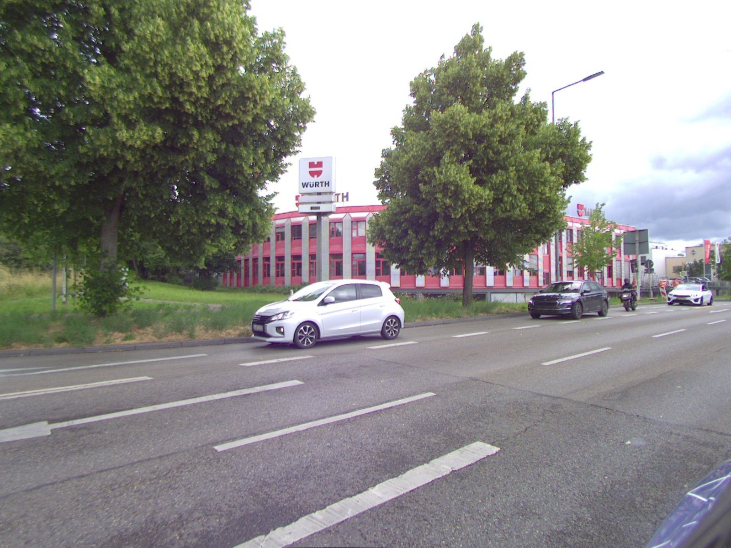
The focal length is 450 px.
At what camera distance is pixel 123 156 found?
9.22 m

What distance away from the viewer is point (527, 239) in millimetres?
21154

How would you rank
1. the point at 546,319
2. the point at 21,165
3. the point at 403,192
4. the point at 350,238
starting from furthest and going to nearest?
the point at 350,238 > the point at 403,192 > the point at 546,319 > the point at 21,165

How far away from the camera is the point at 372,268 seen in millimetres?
39747

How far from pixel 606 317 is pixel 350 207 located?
87.3 ft

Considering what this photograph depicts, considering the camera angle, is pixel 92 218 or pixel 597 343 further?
pixel 92 218

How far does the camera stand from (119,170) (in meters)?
10.1

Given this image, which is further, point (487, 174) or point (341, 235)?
point (341, 235)

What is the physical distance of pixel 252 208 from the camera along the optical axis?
42.1 ft

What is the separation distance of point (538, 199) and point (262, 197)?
11.0 meters

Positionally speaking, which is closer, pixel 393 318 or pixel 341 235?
pixel 393 318

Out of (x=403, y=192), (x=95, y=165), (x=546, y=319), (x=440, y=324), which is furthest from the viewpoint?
(x=403, y=192)

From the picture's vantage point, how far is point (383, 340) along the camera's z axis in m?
10.8

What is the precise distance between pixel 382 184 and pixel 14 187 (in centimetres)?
1567

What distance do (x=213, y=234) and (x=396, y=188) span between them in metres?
11.4

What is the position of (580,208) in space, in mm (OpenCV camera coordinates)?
(23022, -6755, 50209)

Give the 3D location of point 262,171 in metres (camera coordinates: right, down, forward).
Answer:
(-2.68, -2.57, 11.58)

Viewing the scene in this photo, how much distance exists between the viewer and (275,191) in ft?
42.2

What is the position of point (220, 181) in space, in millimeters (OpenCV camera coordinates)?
(-3875, -2365, 11867)

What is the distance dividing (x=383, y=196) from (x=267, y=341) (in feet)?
37.7

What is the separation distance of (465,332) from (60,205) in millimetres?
10444

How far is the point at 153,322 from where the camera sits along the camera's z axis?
34.8 ft

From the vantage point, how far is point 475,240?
20699mm
